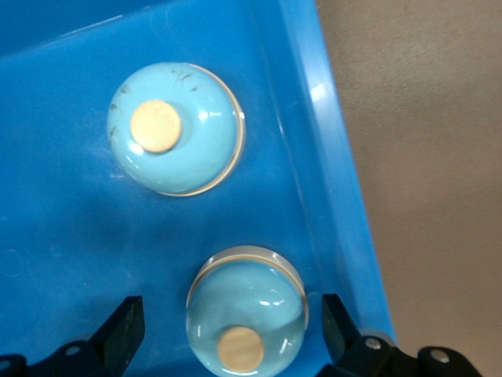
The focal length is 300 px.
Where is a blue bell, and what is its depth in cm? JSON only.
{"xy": [247, 310], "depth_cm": 13.2}
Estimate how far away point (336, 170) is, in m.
0.128
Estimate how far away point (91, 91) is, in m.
0.161
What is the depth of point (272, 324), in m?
0.132
